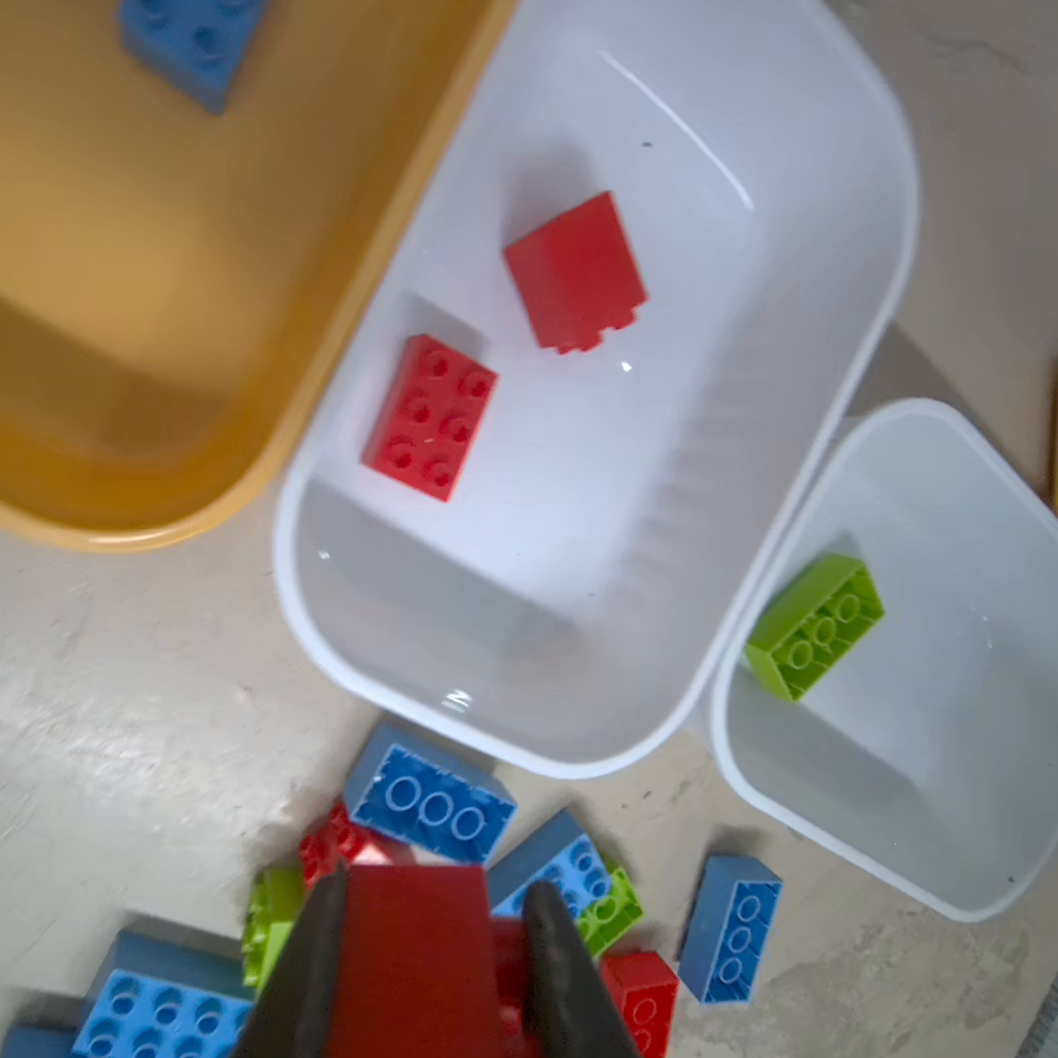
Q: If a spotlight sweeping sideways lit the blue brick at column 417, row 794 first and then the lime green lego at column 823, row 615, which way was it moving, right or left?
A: right
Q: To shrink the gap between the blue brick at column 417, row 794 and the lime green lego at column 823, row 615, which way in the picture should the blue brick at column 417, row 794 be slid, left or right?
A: right
